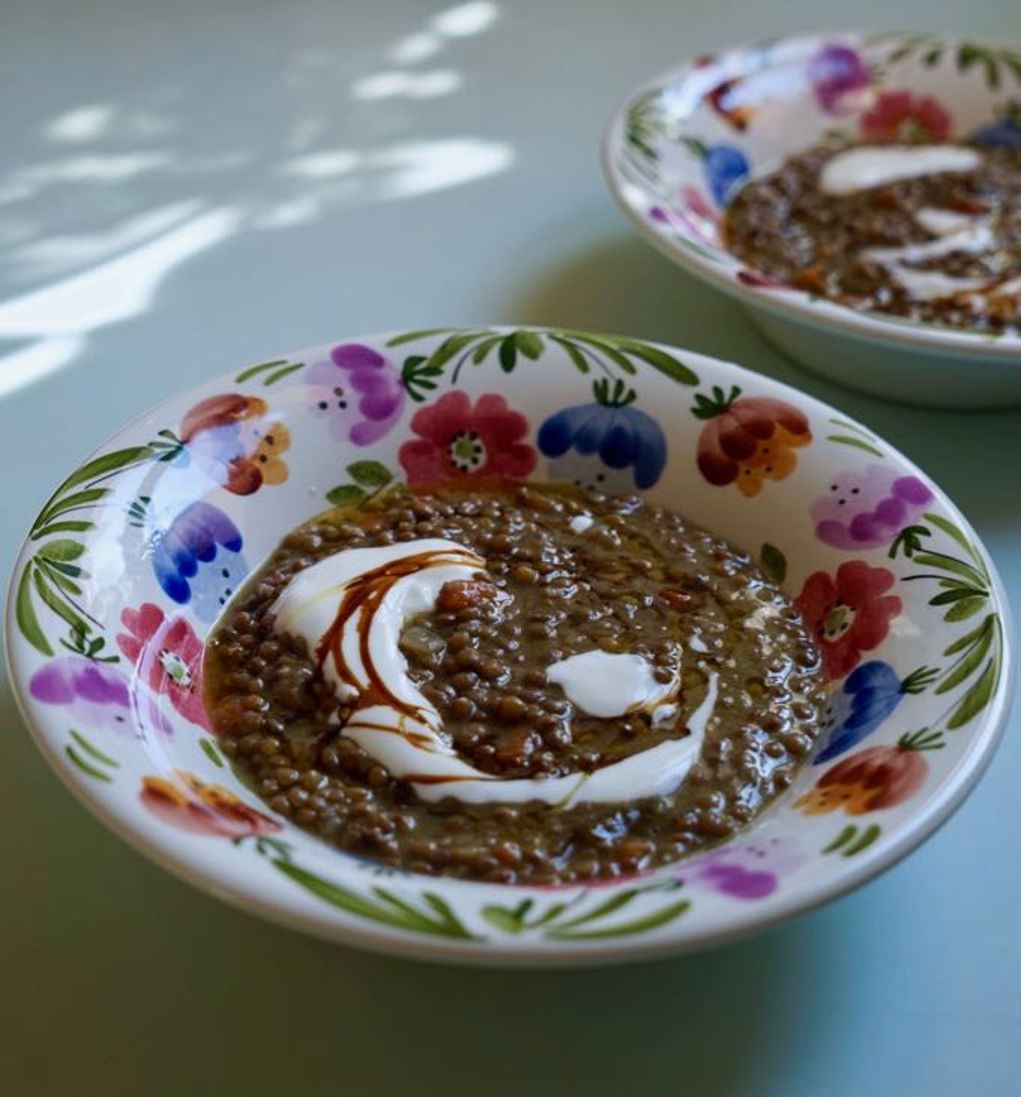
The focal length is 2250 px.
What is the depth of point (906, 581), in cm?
51.4
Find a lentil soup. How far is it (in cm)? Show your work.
Pixel: (512, 685)
Edge pixels: (206, 671), (819, 694)
Size in pixels = √((819 − 206)² + (694 − 671)²) = 613 px
Actual size ≈ 13.7 cm
Depth = focal length × actual size / size in pixels = 2250 × 13.7 / 613 = 50.3 cm
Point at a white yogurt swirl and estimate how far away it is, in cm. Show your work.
Pixel: (413, 725)
Edge pixels: (278, 599), (680, 779)
Size in pixels = √((680 − 278)² + (779 − 599)²) = 440 px
Actual size ≈ 9.9 cm
Depth = focal length × actual size / size in pixels = 2250 × 9.9 / 440 = 50.6 cm
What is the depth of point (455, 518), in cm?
55.8
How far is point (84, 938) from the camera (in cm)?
47.8
